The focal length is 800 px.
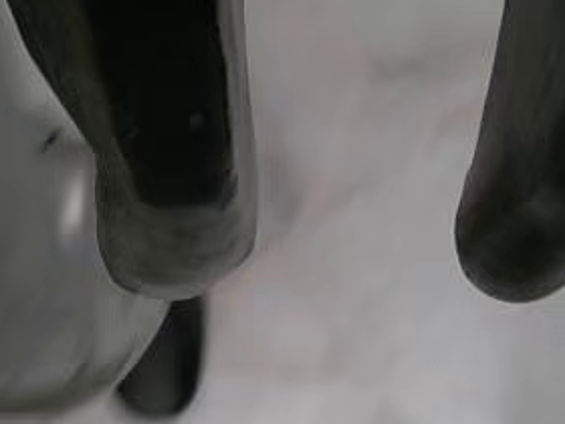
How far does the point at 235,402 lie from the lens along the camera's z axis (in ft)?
1.943

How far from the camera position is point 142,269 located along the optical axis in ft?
0.293

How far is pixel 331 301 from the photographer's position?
0.616m

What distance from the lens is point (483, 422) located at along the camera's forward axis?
0.599m

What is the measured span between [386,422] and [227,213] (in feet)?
1.791

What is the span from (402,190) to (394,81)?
96mm

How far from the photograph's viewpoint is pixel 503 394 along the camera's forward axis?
60.6cm

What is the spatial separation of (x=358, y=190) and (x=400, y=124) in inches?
2.72

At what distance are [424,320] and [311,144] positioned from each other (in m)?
0.169

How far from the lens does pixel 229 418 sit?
1.933 ft

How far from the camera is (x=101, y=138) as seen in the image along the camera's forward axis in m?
0.067

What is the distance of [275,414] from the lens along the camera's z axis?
59.2 cm

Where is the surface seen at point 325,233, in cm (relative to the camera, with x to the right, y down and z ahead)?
(3.5, 1.8, 63.3)

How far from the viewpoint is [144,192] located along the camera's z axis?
0.073 meters

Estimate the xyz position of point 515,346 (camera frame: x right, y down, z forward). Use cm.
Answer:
(18.4, 10.6, 61.8)

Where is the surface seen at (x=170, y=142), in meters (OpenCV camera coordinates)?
(-0.009, -0.006, 0.067)

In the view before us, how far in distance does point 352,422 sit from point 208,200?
1.790 feet

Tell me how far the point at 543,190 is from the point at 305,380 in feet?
1.769

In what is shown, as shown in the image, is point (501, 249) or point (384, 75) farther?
point (384, 75)
